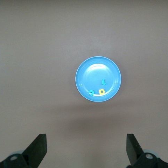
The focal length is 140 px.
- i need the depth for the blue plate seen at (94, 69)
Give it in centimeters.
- About 59.5 cm
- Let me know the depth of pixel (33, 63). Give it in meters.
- About 0.610 m
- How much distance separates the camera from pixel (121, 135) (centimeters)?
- About 61.7 cm
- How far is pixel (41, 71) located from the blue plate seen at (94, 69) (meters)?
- About 0.231 m
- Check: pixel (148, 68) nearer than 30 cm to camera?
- No
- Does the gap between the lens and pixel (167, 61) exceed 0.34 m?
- Yes
